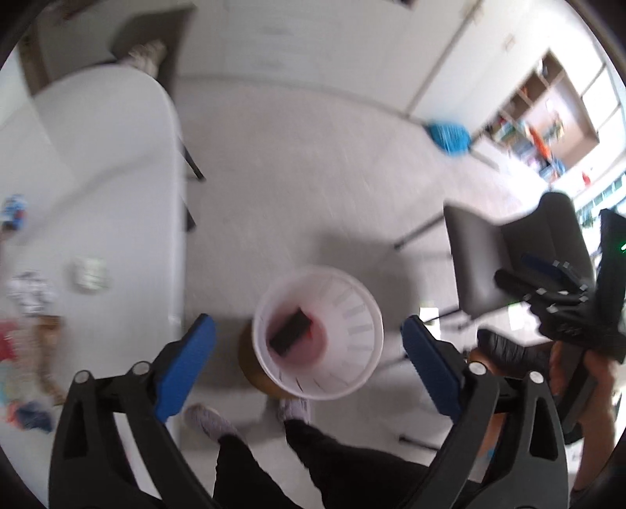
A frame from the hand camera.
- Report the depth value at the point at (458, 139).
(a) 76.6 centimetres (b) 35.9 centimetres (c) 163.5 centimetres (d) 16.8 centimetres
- (c)
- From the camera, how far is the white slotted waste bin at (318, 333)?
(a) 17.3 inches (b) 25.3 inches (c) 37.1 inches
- (b)
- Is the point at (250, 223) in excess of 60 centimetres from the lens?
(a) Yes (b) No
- (a)
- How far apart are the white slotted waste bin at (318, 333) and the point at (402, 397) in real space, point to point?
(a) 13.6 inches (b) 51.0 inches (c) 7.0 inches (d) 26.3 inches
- (d)
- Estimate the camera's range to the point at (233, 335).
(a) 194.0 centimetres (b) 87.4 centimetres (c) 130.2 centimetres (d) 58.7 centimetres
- (b)
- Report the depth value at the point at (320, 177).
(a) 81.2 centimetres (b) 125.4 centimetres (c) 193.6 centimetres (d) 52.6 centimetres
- (b)
